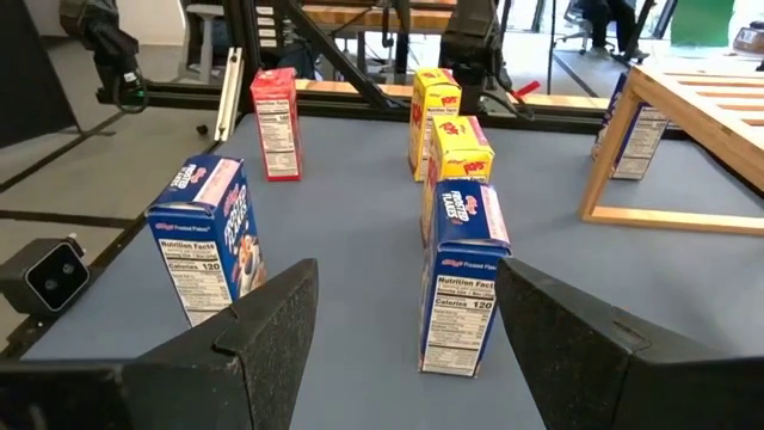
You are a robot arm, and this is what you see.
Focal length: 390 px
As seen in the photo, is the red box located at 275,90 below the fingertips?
No.
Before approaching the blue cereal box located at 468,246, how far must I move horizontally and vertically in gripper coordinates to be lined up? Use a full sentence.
To center the blue cereal box located at 468,246 on the tool axis, the gripper moves 1.5 in to the right and 1.4 in down.
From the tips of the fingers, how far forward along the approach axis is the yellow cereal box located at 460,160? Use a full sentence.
The fingertips would draw even with the yellow cereal box located at 460,160 after a forward move of 8.3 in.
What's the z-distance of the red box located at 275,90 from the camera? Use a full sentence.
The red box located at 275,90 has a depth from the camera of 16.7 in.
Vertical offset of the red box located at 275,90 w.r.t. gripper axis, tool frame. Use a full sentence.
Looking through the wrist camera, the vertical separation between the gripper's forward line and the red box located at 275,90 is 1.3 in up.
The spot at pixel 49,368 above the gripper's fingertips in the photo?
No.
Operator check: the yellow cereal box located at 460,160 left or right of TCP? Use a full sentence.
To reach the yellow cereal box located at 460,160, the hand has to go right.
